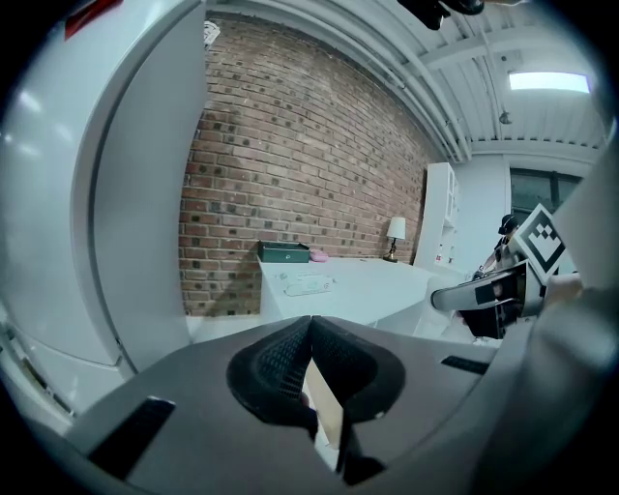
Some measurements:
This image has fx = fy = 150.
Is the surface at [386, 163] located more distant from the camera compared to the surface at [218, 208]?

yes

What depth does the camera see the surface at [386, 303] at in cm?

The distance between the camera and the surface at [386, 303] comes out to 46.4 cm.

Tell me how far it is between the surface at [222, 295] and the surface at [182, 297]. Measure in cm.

A straight line from the surface at [222, 295] to the surface at [182, 297] would be 23.5 cm long.

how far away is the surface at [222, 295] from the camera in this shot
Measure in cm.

The surface at [222, 295] lies at roughly 75.1 cm from the camera.

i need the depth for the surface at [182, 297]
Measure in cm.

The surface at [182, 297] is at a depth of 62.9 cm.

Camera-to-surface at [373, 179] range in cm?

The surface at [373, 179] is at a depth of 112.6 cm.

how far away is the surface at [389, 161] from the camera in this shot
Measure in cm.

The distance between the lens and the surface at [389, 161] is 118.8 cm.

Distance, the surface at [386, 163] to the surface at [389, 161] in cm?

The actual distance between the surface at [386, 163] and the surface at [389, 161] is close to 6.1 cm.

